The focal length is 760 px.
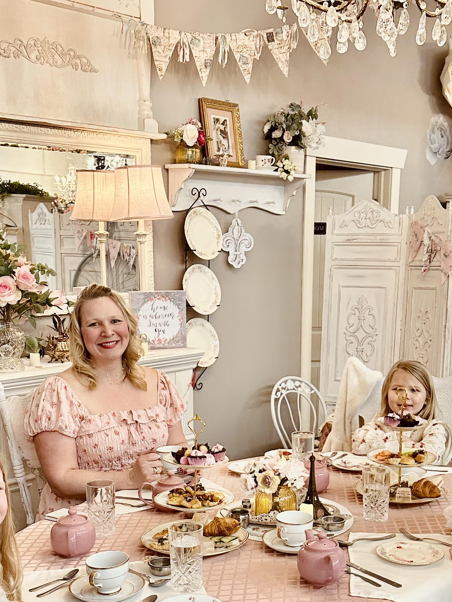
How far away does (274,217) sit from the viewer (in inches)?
174

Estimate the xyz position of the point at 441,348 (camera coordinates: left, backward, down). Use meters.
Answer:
(-1.14, -4.03, 0.26)

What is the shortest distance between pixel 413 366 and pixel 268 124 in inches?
77.3

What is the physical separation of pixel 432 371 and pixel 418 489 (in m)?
2.08

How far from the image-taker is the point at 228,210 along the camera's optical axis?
13.4 feet

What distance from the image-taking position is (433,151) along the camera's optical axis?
17.9 feet

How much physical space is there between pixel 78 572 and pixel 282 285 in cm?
301

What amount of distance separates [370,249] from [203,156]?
111cm

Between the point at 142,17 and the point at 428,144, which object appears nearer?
the point at 142,17

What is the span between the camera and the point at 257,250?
4.32m

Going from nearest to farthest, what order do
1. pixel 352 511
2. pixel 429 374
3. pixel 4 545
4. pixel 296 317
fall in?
pixel 4 545 → pixel 352 511 → pixel 429 374 → pixel 296 317

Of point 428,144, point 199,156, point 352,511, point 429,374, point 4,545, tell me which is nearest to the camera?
point 4,545

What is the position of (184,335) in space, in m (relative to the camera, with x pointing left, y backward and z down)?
(0.20, -3.64, 0.17)

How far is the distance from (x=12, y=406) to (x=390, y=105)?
11.4 ft

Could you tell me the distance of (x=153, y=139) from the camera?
3.66 m

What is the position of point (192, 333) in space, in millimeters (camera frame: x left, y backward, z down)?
(173, -3984, 175)

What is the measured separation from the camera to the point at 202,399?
408 cm

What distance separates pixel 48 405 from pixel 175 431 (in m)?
0.48

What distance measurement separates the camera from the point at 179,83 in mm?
3870

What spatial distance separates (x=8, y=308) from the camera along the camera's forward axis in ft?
9.39

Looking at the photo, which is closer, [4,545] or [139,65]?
[4,545]

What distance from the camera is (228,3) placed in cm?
412

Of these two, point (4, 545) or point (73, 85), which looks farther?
point (73, 85)
